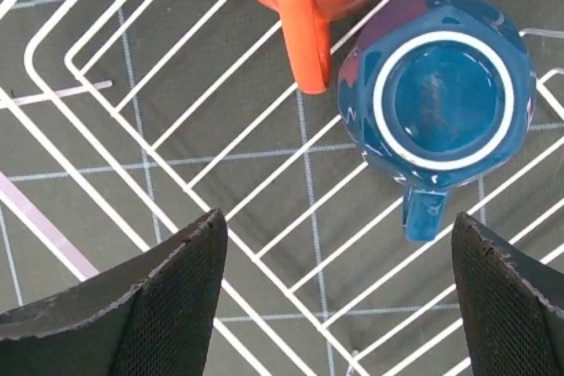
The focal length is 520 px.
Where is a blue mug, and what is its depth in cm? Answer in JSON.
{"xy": [436, 100], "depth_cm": 17.8}
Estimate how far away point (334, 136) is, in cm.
31.9
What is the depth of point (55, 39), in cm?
32.5
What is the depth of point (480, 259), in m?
0.116
